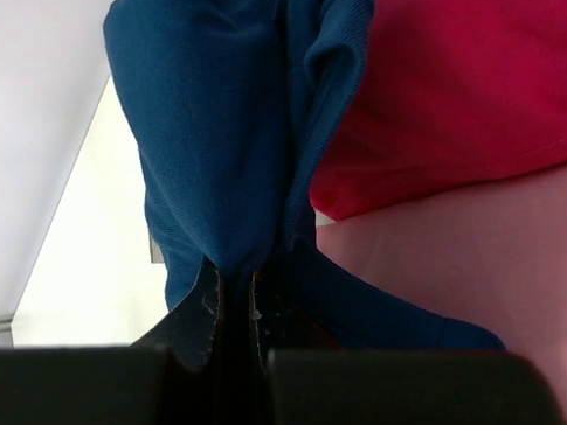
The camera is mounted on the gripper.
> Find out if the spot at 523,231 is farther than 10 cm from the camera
yes
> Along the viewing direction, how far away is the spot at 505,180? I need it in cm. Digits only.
17.3
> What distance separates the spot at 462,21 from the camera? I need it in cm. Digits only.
15.5
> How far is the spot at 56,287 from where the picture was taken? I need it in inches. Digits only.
27.7
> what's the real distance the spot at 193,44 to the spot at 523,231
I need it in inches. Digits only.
5.1
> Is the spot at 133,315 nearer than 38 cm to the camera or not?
no
